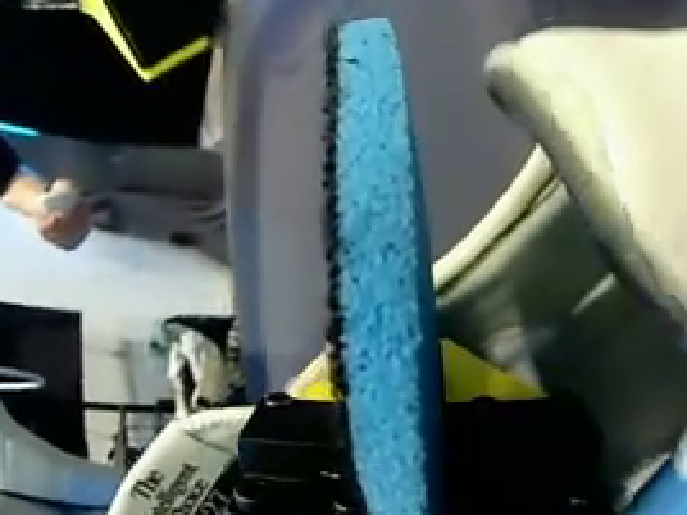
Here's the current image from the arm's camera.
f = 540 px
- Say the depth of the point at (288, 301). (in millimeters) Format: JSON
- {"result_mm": 447}
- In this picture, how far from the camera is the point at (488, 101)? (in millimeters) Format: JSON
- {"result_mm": 241}
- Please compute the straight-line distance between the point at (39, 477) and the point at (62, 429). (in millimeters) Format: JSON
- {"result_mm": 1867}
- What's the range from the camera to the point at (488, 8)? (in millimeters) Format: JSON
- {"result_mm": 242}
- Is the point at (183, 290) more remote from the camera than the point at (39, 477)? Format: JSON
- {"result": true}
